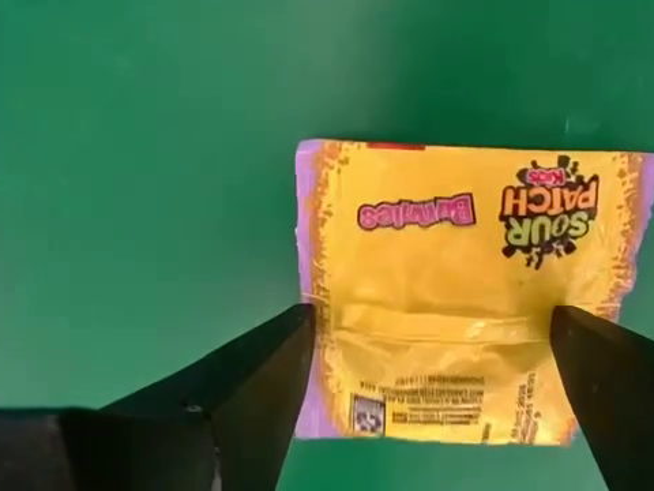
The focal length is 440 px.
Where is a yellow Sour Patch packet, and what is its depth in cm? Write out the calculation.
Location: (461, 237)
Endpoints: (302, 288), (620, 300)
Span in pixels = sqrt((620 - 302)^2 + (300 - 288)^2) = 318 px
Physical span: about 7.3 cm
Depth = focal length * physical span / span in pixels = 440 * 7.3 / 318 = 10.1 cm
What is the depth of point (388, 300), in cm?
9.9
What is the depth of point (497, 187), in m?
0.091
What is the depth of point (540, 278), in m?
0.098
